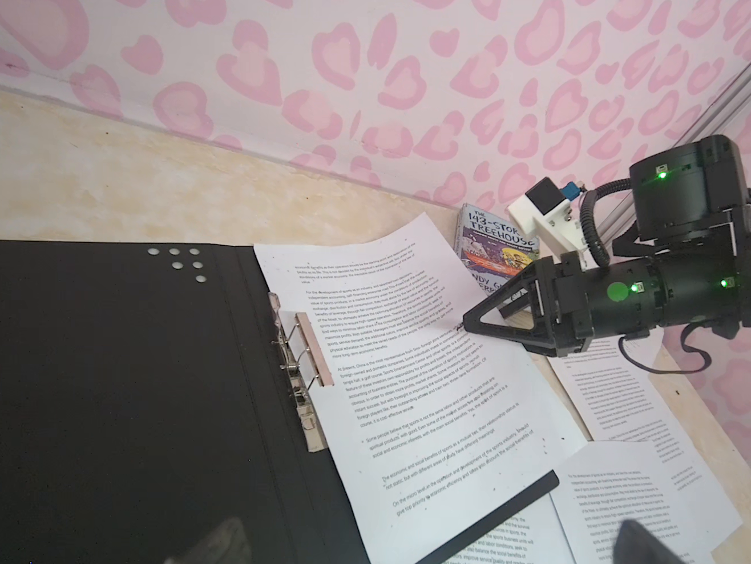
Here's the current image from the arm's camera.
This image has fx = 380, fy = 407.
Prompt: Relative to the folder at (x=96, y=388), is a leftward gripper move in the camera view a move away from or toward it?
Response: toward

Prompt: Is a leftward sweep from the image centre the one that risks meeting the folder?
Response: yes

